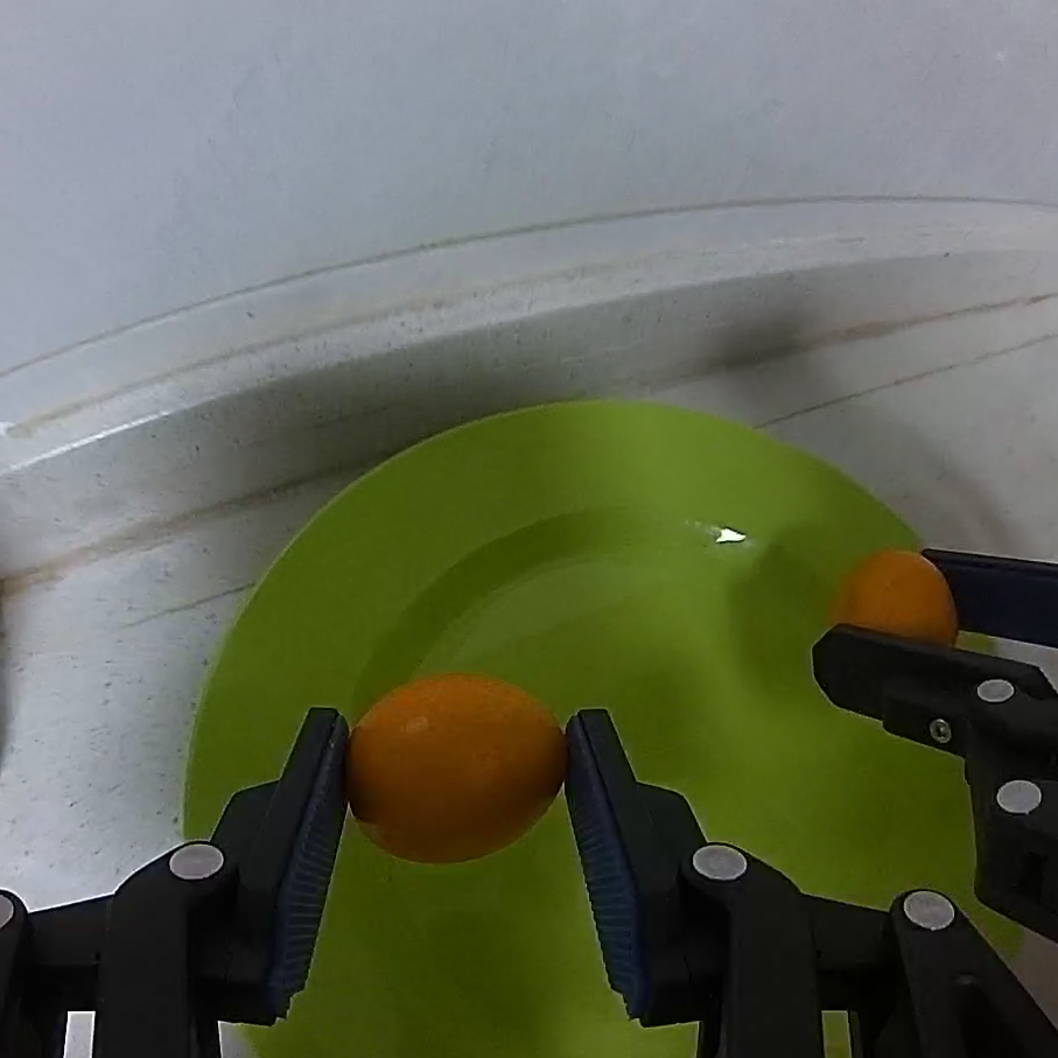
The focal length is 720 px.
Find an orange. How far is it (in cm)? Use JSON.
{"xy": [454, 762], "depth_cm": 10.4}
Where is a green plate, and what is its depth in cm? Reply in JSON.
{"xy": [642, 561], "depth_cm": 19.7}
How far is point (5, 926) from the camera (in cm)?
5.9
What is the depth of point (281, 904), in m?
0.072
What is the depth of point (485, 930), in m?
0.145
